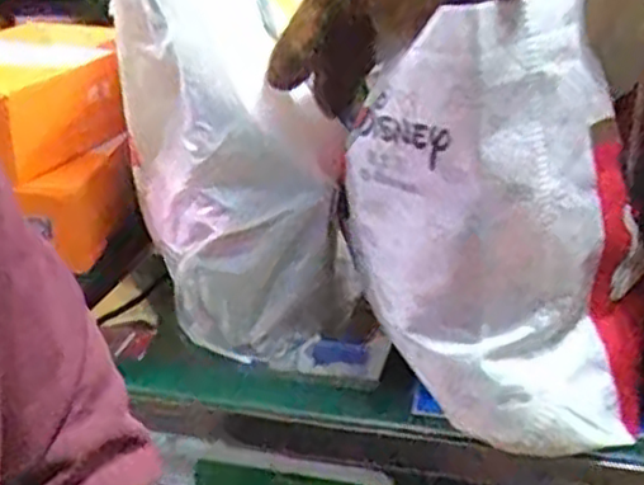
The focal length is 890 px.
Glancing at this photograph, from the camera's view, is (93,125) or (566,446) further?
(93,125)

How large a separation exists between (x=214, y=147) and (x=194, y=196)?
4.3 cm

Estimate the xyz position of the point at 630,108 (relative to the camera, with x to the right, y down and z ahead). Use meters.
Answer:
(0.256, -0.111, 0.742)

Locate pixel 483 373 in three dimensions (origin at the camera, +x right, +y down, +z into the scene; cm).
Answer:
(10.5, 8.5, 57.4)

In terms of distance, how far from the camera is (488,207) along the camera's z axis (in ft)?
1.755

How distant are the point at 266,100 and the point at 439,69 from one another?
0.158 m

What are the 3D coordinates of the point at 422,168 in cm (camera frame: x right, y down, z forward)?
(6.2, -4.5, 54.7)

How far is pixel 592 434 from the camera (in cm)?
59.1

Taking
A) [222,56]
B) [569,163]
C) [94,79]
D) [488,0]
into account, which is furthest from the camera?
[94,79]

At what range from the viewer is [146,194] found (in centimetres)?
71.2

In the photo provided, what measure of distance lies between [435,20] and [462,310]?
18.0cm

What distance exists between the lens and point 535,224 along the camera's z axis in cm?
53.0

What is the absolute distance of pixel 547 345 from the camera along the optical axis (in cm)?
58.2

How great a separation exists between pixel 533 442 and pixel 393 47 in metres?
0.273

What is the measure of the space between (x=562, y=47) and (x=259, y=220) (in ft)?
0.785

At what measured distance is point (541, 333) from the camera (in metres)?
0.577

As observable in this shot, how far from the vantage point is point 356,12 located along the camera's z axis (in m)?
0.562

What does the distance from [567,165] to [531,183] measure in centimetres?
2.6

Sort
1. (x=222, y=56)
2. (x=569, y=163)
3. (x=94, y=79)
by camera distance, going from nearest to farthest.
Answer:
(x=569, y=163) < (x=222, y=56) < (x=94, y=79)

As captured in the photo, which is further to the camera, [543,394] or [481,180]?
[543,394]

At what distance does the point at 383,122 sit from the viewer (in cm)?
56.7

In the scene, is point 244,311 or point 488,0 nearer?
point 488,0

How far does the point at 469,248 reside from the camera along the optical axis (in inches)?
21.77
